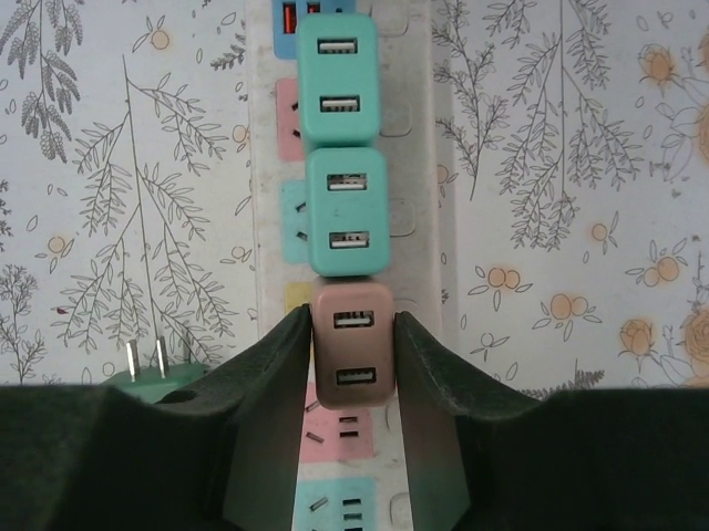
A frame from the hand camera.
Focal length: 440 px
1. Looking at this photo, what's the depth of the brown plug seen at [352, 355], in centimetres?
13.4 cm.
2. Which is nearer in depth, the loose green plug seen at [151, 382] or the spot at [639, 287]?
That would be the loose green plug seen at [151, 382].
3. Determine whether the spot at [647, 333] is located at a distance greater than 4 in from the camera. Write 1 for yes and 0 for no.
1
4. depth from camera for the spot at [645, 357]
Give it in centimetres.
I'd estimate 22.4 cm.
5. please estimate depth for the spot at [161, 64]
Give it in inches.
Somewhere near 8.0 in.
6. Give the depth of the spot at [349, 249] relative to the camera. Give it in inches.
The depth is 5.3 in.
